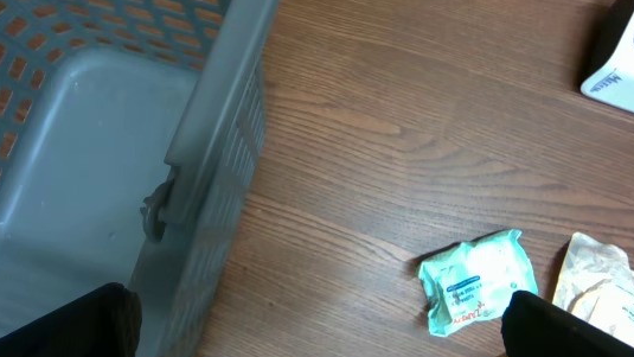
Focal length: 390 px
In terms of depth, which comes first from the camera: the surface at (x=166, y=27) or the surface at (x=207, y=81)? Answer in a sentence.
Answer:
Of the surface at (x=166, y=27) and the surface at (x=207, y=81), the camera is closer to the surface at (x=207, y=81).
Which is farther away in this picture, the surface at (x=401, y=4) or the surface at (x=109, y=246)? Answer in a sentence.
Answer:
Between the surface at (x=401, y=4) and the surface at (x=109, y=246), the one lying at greater depth is the surface at (x=401, y=4).
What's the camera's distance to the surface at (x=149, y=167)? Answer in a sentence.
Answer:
The camera sees the surface at (x=149, y=167) at a depth of 387 mm.
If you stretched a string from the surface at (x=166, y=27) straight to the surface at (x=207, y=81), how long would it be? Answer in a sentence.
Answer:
Measured point to point, the surface at (x=166, y=27) and the surface at (x=207, y=81) are 200 mm apart.
